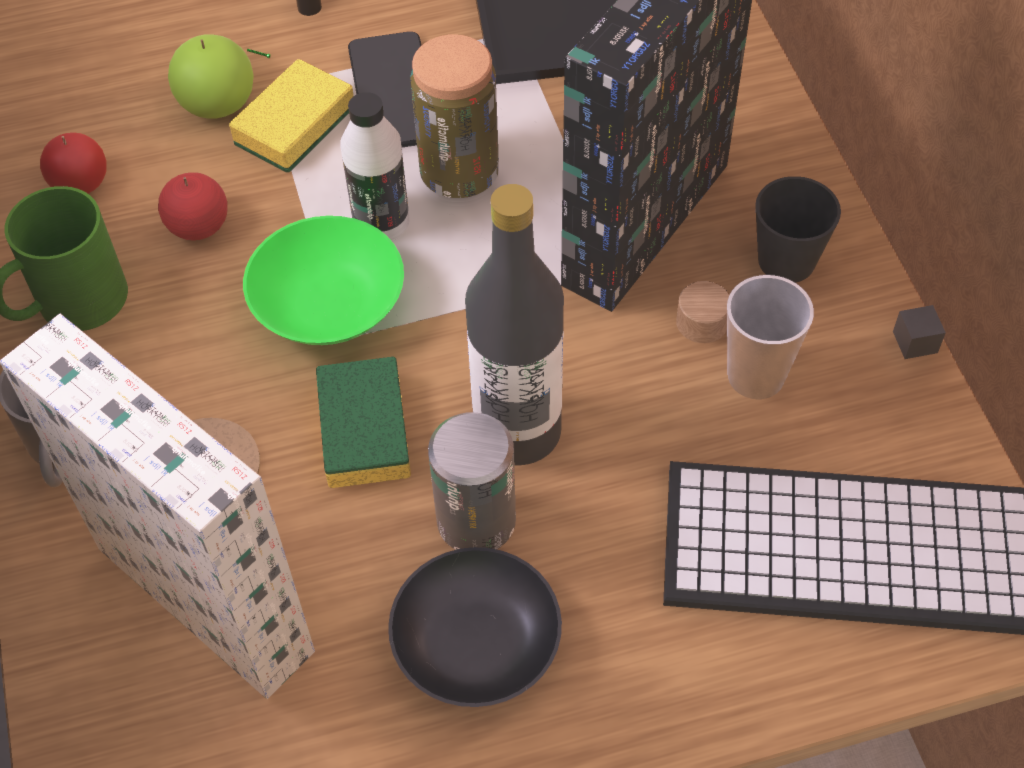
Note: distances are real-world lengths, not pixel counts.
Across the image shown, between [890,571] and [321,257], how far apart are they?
0.586 meters

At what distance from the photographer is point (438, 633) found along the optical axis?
3.894 feet

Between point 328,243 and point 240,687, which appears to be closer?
point 240,687

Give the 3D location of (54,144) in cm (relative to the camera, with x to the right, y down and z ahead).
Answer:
(-43.6, -22.8, 141.9)

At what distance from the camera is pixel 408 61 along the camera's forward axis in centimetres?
153.9

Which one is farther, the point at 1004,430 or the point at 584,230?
the point at 1004,430

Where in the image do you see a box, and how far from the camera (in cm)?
[644,133], 121.3 cm

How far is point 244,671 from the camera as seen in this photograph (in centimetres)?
114.9

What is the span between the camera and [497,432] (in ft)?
3.780

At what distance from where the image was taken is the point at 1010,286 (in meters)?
1.454

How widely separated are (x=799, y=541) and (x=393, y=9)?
2.449 feet

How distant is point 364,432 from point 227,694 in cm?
24.4

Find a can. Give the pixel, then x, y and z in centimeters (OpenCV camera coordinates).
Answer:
(473, 481), at (-2.9, 7.4, 113.0)

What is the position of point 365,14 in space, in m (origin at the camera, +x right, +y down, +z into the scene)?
(-0.157, -0.395, 1.592)

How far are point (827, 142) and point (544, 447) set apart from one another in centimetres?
46.1

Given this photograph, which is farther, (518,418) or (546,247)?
(546,247)

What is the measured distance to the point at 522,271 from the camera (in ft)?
3.584

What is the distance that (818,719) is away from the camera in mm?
1146

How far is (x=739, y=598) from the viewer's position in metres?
1.189
